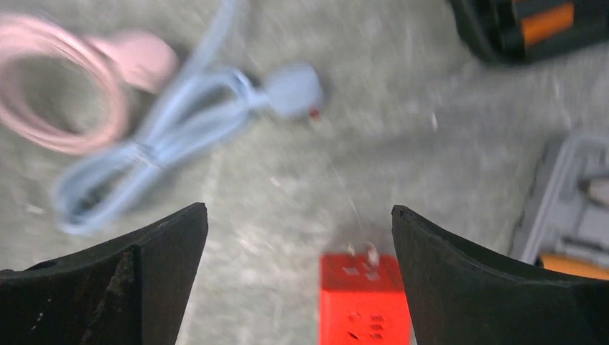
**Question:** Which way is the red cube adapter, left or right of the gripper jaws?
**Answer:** right

